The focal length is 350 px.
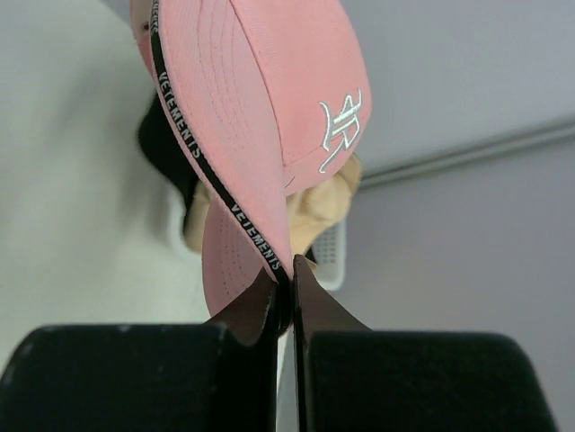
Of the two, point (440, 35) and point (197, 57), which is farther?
point (440, 35)

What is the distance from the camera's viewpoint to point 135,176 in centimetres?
47.6

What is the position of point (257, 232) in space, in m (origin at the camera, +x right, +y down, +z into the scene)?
(-0.009, 0.005, 0.105)

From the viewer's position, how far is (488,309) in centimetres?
51.2

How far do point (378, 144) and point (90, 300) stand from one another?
0.526 meters

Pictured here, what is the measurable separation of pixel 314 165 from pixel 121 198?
1.165 feet

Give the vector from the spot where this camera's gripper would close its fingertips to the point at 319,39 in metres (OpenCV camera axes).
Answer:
(0.016, -0.102, 0.023)

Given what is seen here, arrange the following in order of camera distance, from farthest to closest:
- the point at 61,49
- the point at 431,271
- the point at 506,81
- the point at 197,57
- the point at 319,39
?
1. the point at 431,271
2. the point at 506,81
3. the point at 61,49
4. the point at 319,39
5. the point at 197,57

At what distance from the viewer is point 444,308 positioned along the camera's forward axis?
1.804 feet

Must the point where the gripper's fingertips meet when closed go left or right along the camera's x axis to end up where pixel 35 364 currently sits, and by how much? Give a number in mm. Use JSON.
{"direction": "left", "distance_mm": 23}

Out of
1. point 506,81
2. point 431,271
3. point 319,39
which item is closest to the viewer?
point 319,39

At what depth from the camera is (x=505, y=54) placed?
462 millimetres

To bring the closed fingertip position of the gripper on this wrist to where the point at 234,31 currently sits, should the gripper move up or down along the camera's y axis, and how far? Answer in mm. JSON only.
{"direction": "up", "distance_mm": 84}

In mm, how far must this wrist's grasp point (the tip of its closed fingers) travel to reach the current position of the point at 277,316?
66

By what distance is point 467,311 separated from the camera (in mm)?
527

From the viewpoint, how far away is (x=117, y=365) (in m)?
0.033

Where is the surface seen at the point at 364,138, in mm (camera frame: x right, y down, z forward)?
(140, -140, 655)

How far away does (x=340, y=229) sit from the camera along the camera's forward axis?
66.8 centimetres

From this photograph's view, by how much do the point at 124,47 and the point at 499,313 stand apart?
25.73 inches

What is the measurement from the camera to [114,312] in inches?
16.69

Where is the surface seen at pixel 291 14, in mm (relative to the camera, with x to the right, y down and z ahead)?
(2, -89, 159)

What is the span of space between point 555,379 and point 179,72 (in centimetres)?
55.0

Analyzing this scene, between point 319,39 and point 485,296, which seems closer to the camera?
point 319,39

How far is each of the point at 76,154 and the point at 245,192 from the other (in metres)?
0.402

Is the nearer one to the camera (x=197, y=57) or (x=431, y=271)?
(x=197, y=57)

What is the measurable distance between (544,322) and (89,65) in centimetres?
68.4

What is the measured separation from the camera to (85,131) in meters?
0.438
